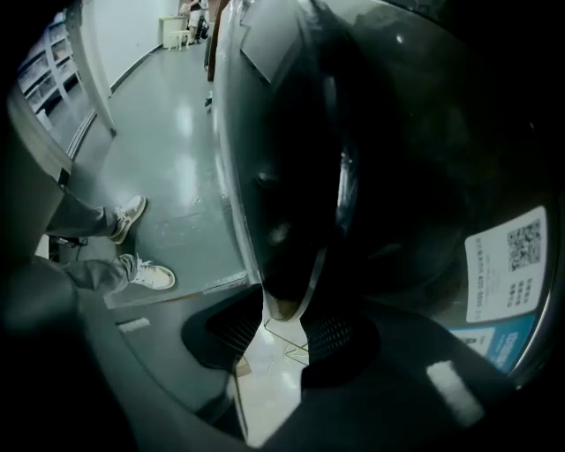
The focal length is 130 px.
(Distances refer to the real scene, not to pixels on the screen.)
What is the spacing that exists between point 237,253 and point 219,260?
0.10 metres

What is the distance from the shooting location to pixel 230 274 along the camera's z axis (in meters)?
0.58

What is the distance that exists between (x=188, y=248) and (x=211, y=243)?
0.11 meters

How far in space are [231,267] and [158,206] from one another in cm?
49.6

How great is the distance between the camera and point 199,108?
767 millimetres

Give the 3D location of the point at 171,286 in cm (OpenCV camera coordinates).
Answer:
(-51.9, 31.2, 48.0)

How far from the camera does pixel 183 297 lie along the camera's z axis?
494mm

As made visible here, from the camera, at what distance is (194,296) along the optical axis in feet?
1.68

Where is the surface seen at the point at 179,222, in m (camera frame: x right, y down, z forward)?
(-0.503, 0.009, 0.559)

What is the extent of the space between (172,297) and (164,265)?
0.16 metres

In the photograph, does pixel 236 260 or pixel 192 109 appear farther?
pixel 192 109

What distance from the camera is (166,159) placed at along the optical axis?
59.7cm

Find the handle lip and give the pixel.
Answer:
(287,295)

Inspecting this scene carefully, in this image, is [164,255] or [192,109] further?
[192,109]

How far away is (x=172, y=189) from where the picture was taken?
1.903 feet

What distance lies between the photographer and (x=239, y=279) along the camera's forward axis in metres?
0.59

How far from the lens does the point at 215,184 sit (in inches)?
26.46
